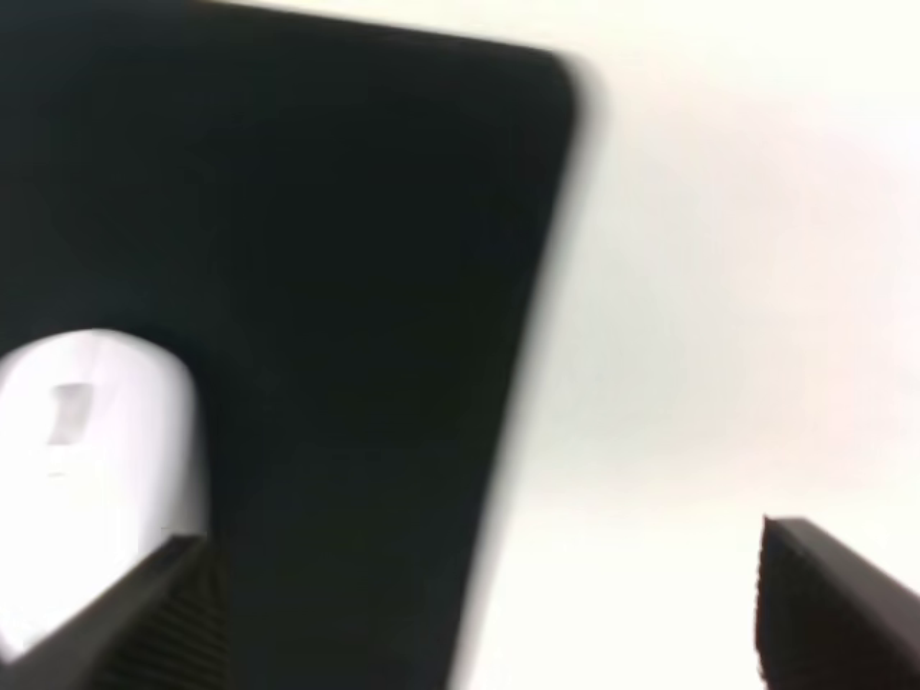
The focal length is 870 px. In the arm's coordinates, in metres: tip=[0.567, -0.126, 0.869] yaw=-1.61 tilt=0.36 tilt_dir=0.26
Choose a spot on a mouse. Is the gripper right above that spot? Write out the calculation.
Mouse: at (86, 476)
Going straight down, the gripper lands at: (508, 413)
Offset right in the picture ≈ -0.131 m
Offset up in the picture ≈ -0.020 m
Picture right, in the arm's axes = (cos(yaw), sin(yaw)) = (cos(-1.61), sin(-1.61)) = (-0.039, -0.999)
Picture up, in the arm's axes = (-sin(yaw), cos(yaw)) = (0.999, -0.039)
Move = offset right × picture right + offset up × picture up = -0.131 × (-0.039, -0.999) + (-0.020) × (0.999, -0.039) = (-0.015, 0.132) m
Target = tip + move = (0.567, -0.126) + (-0.015, 0.132) = (0.552, 0.006) m
Length of the move = √((-0.015)² + 0.132²) = 0.133 m
Lined up (within 0.02 m)? 0.133 ≥ 0.02, so no
